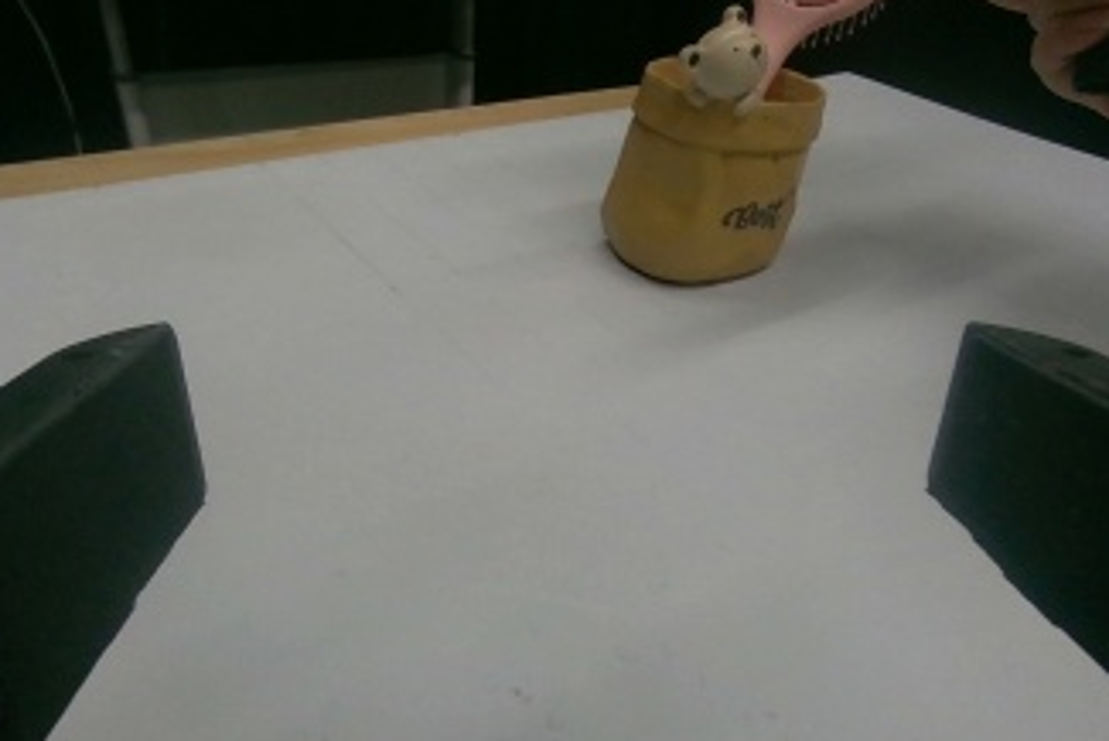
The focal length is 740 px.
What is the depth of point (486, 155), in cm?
42.9
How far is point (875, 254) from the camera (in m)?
0.367
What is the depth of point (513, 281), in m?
0.313
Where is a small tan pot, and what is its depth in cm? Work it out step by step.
Position in the image: (697, 210)
Opposite edges: (625, 144), (794, 197)
Size in the image = √((794 - 625)² + (197 - 144)²) = 177 px
Real size ≈ 7.5 cm
Distance = focal length × real size / size in the image = 740 × 7.5 / 177 = 31.4 cm
